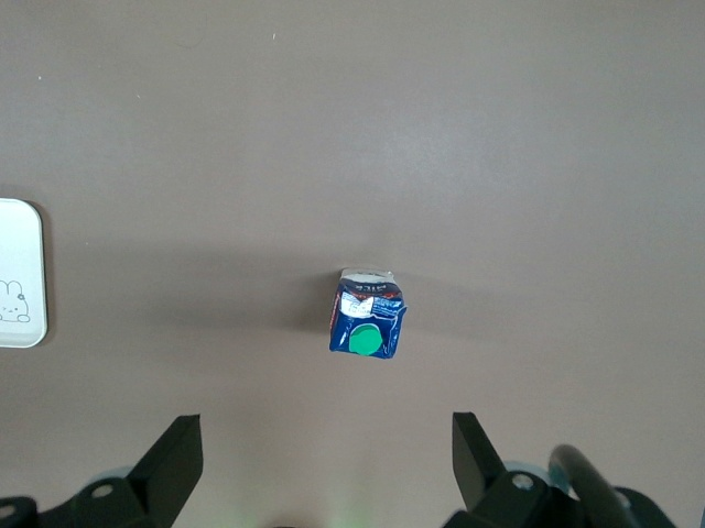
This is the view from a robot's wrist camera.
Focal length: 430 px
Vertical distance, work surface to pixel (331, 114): 0 mm
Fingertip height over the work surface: 463 mm
